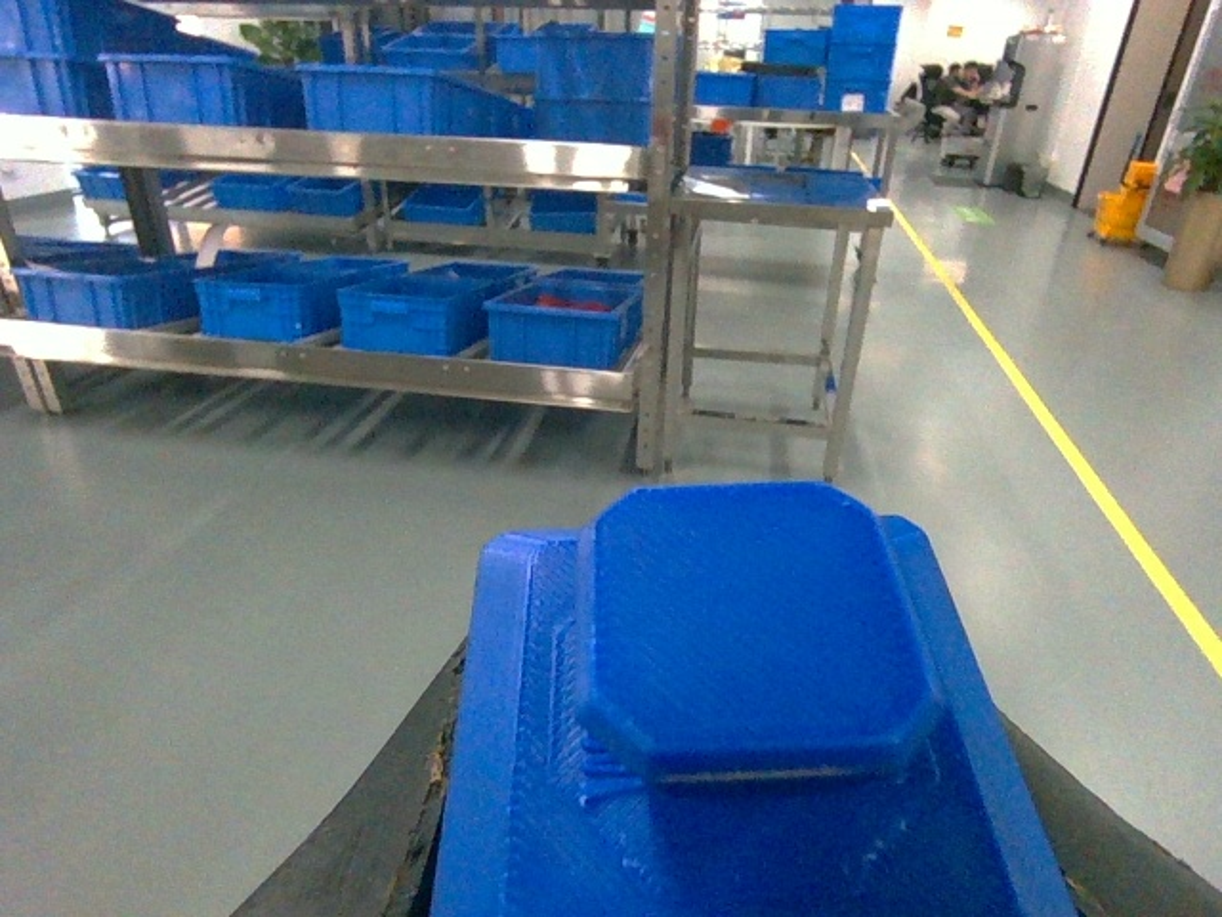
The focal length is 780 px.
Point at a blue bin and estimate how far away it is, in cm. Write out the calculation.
Pixel: (155, 86)
Edges: (201, 122), (203, 56)
Apparent size = √((203 - 201)² + (122 - 56)²) = 66 px
Physical size ≈ 14.6 cm
Depth = focal length × physical size / apparent size = 780 × 14.6 / 66 = 172.5 cm
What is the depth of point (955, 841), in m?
0.063
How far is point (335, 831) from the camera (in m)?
0.064
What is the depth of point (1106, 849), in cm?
6.4
